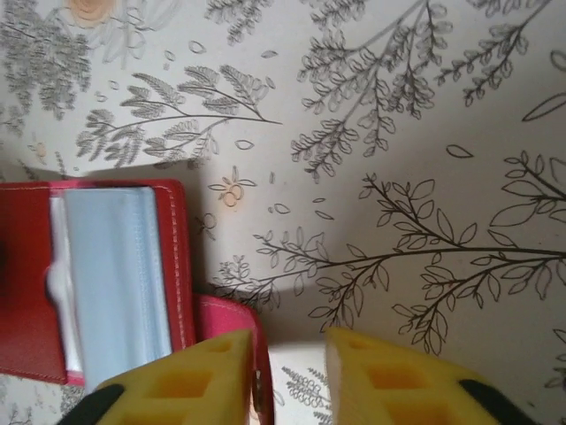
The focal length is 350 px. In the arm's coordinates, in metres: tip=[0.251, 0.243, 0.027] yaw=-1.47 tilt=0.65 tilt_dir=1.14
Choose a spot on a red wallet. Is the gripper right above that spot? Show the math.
Red wallet: pixel (32, 354)
Where the gripper would land: (314, 324)
Gap right in the picture: about -0.156 m
Gap up in the picture: about -0.046 m
Picture right, in the arm's axes = (cos(yaw), sin(yaw)) = (cos(-1.47), sin(-1.47)) = (0.101, -0.995)
Picture up, in the arm's axes = (-sin(yaw), cos(yaw)) = (0.995, 0.101)
Move = gap right * picture right + gap up * picture up = -0.156 * (0.101, -0.995) + (-0.046) * (0.995, 0.101) = (-0.062, 0.151) m
Goal = tip + move = (0.251, 0.243) + (-0.062, 0.151) = (0.189, 0.394) m
Distance to move = sqrt((-0.062)^2 + 0.151^2) = 0.163 m
Lined up (within 0.02 m)? 0.163 >= 0.02, so no
